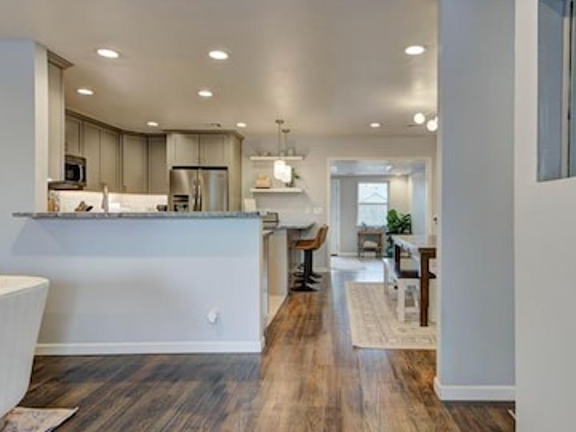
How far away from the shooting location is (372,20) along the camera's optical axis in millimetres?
2890

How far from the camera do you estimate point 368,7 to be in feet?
8.90

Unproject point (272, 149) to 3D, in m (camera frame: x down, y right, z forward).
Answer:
(-1.09, -0.22, 7.43)

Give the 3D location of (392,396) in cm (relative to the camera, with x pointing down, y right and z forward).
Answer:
(105, 62, 255)

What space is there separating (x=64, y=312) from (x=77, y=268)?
0.36 metres

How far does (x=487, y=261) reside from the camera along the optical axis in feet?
8.19

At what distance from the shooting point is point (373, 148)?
7.20 meters

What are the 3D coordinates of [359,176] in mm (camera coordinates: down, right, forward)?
(-1059, 1979, 12000)

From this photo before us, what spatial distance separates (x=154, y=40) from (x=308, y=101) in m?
2.08

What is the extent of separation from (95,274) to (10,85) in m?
1.52

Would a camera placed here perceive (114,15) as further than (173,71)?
No

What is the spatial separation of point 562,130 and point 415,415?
168cm

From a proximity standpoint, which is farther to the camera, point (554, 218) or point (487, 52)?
point (487, 52)

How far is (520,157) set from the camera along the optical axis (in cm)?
142

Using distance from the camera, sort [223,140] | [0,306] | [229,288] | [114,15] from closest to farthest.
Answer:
[0,306] → [114,15] → [229,288] → [223,140]

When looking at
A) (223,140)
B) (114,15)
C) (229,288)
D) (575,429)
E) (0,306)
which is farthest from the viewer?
(223,140)

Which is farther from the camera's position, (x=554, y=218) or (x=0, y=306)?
(x=0, y=306)

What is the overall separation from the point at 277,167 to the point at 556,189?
5.49 meters

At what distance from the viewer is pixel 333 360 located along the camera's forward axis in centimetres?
321

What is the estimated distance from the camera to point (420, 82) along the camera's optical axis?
4.20 m

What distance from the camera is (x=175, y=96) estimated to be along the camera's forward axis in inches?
196

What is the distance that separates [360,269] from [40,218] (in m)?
6.12

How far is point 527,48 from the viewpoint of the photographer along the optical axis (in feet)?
4.55
